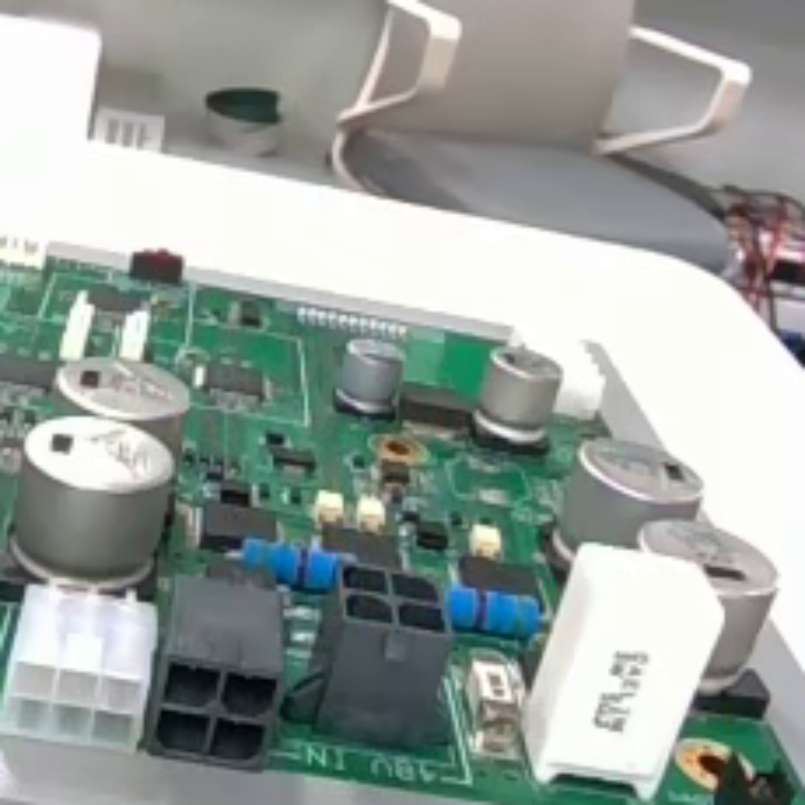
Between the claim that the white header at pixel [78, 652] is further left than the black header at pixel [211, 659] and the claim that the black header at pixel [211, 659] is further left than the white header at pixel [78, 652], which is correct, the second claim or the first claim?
The first claim.
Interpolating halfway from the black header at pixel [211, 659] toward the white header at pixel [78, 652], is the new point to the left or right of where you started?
Left.
